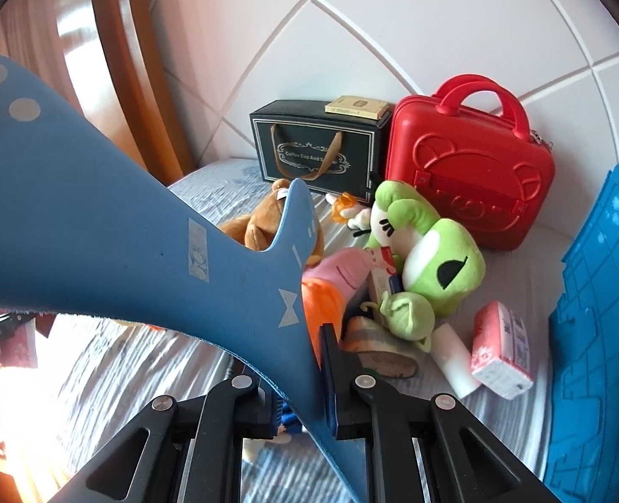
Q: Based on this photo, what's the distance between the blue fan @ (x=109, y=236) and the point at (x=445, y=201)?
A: ~44.4 centimeters.
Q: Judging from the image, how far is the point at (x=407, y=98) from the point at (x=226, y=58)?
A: ~45.8 centimeters.
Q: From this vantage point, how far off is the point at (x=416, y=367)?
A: ~26.9 centimeters.
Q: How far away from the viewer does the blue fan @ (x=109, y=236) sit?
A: ~4.5 centimeters.
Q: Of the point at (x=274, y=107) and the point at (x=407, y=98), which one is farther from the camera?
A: The point at (x=274, y=107).
